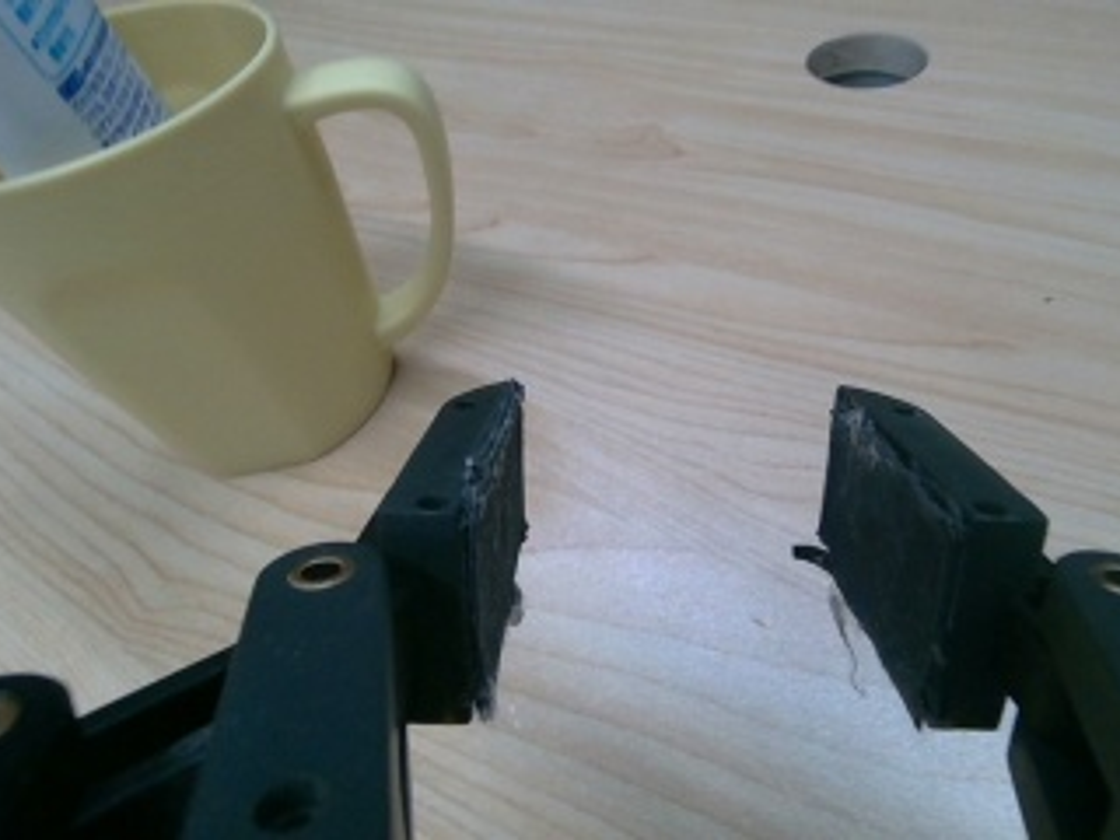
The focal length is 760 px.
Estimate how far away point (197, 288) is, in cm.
16.5
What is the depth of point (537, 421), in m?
0.217
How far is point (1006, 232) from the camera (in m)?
0.240
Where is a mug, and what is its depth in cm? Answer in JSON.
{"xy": [166, 253], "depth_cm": 15.6}
